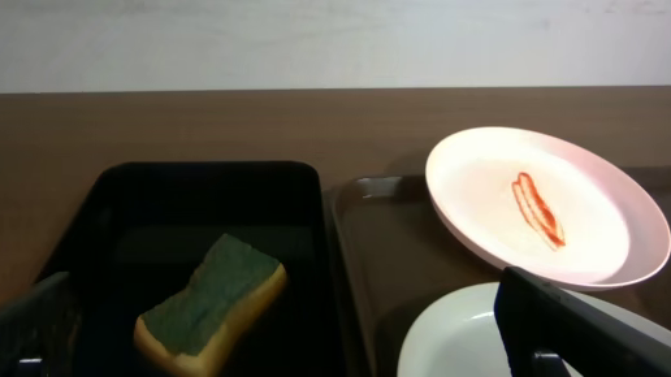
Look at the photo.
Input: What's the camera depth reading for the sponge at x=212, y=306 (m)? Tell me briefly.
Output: It's 0.262 m away.
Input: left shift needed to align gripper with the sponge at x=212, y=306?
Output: Yes
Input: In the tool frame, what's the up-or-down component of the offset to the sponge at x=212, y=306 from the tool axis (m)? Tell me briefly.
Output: Go 0.134 m down.
